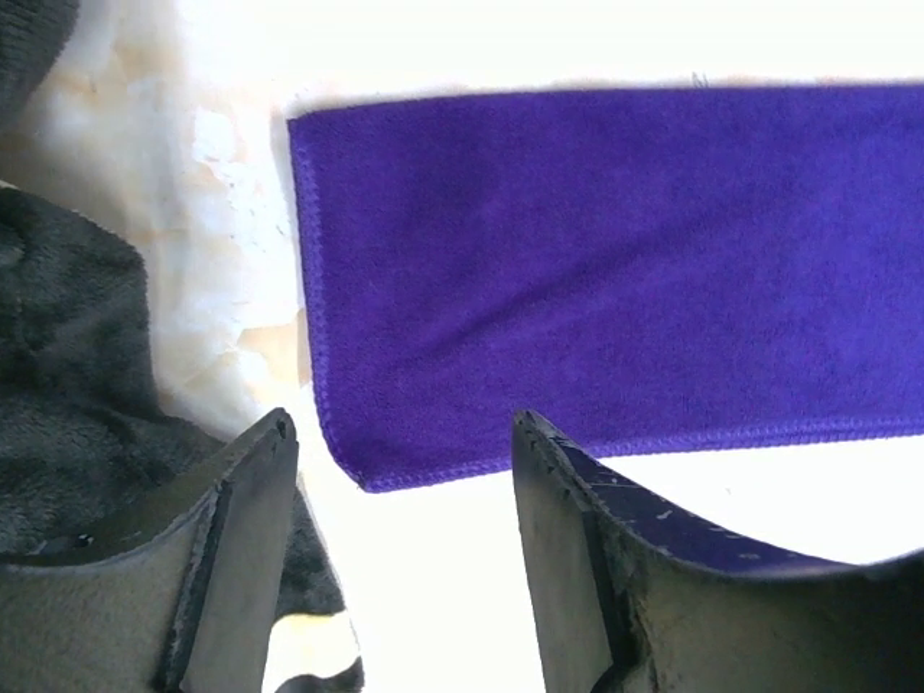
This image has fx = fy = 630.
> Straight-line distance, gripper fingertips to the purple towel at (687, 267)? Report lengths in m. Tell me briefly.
0.152 m.
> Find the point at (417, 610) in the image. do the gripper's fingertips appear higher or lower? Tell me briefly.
The gripper's fingertips are higher in the image.
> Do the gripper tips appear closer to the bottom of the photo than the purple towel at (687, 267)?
Yes.
